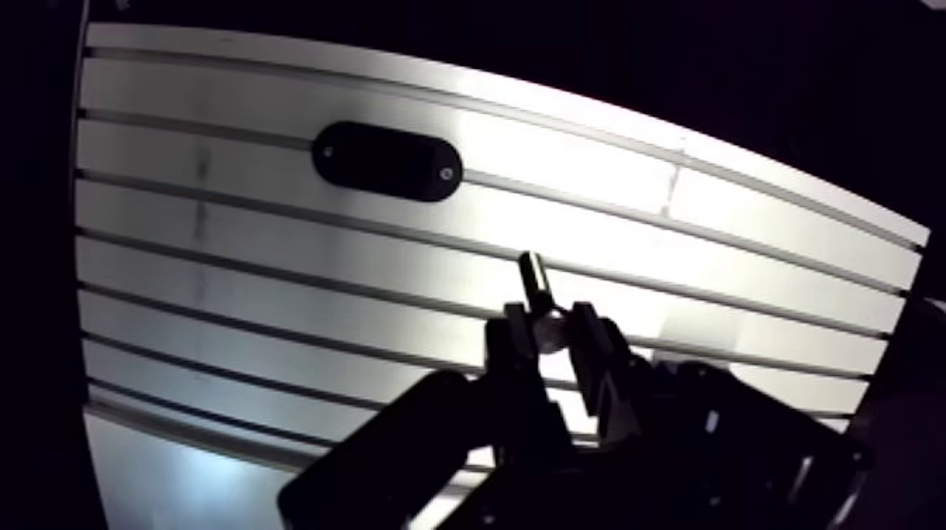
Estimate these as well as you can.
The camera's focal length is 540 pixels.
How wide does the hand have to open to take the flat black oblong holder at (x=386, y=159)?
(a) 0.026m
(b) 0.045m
b
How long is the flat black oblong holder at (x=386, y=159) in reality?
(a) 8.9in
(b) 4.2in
b
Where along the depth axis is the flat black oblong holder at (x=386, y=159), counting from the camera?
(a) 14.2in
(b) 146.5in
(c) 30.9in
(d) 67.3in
a
